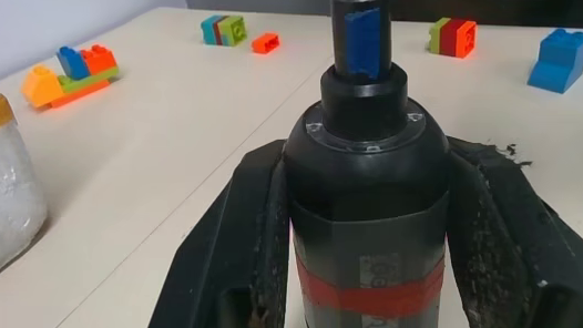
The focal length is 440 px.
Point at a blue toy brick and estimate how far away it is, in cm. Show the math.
Position in the image: (72, 61)
Edges: (65, 47), (80, 78)
Apparent span = √((80 − 65)² + (78 − 47)²) = 34 px
Actual span ≈ 3.8 cm
Distance = focal length × actual span ÷ apparent span = 440 × 3.8 ÷ 34 = 49.2 cm
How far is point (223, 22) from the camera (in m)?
0.566
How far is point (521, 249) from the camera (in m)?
0.061
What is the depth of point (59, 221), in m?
0.303
